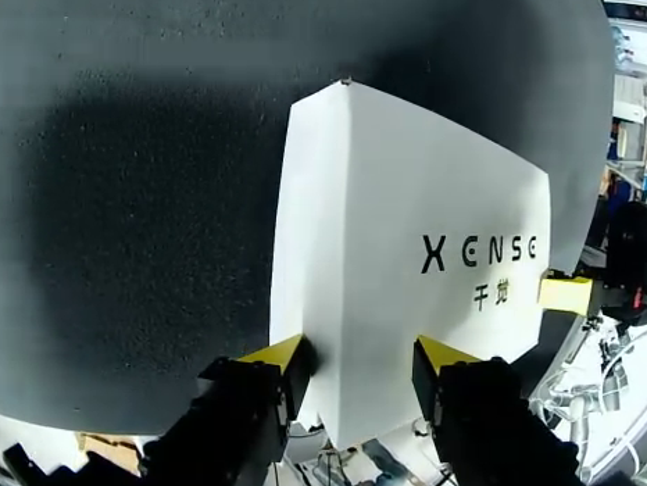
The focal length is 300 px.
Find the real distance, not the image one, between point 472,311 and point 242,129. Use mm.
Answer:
148 mm
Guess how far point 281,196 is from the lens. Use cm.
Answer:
13.1 cm
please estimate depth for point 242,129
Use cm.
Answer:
11.8 cm
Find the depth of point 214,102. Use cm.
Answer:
10.8 cm
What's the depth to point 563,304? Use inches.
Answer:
7.6 in
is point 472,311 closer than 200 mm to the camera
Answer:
Yes
